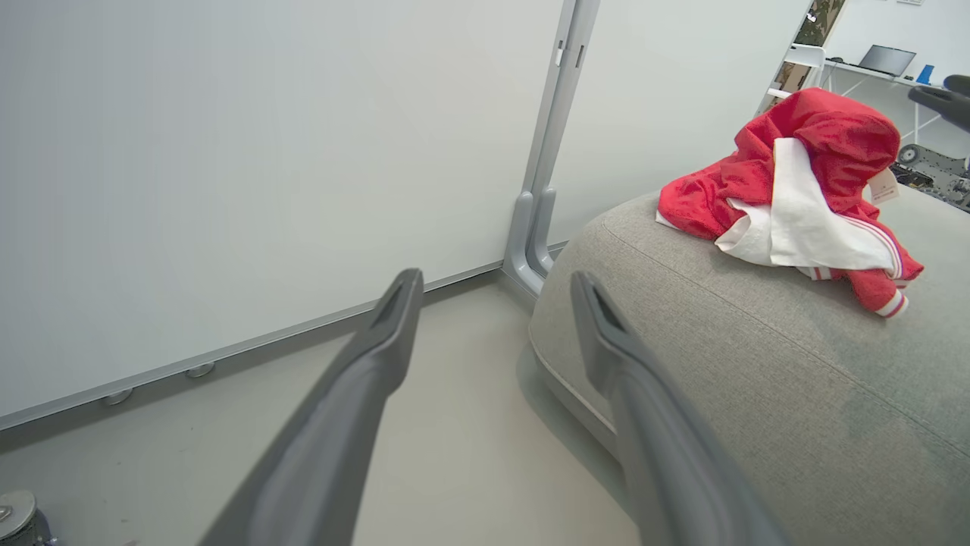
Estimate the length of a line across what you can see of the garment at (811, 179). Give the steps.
Actual size ≈ 17.4 cm
Edge pixels: (777, 265), (845, 97)
Size in the image = sqrt((845 - 777)^2 + (265 - 97)^2) = 181 px
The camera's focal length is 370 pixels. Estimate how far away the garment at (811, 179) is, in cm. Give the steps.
Distance from the camera = focal length * actual size / size in the image = 370 * 17.4 / 181 = 35.6 cm
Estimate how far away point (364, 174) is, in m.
0.507
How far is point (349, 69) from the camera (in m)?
0.425
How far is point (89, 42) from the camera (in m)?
0.283
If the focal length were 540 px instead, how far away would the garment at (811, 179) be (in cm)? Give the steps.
Distance from the camera = focal length * actual size / size in the image = 540 * 17.4 / 181 = 51.9 cm
